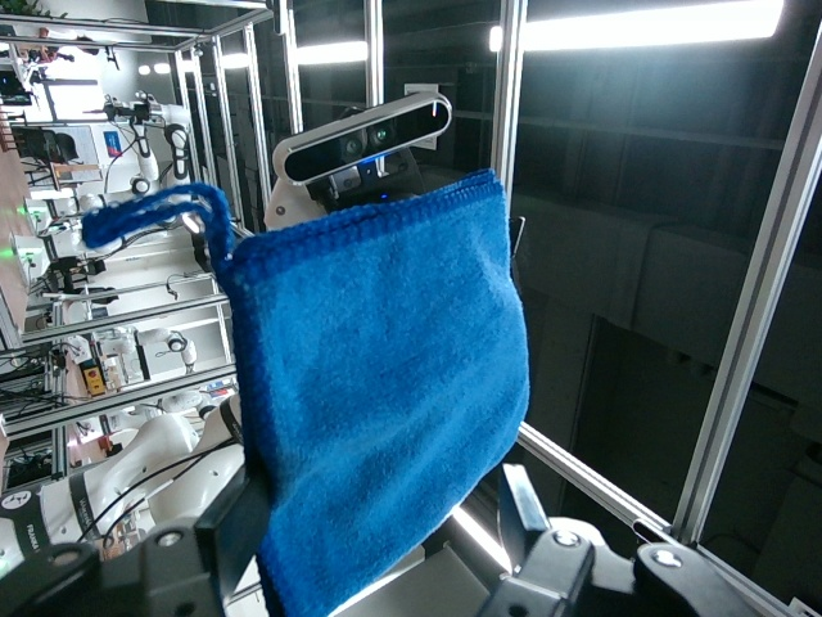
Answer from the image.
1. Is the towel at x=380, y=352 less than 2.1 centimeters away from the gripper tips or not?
no
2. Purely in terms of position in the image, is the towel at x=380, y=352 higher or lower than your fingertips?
higher
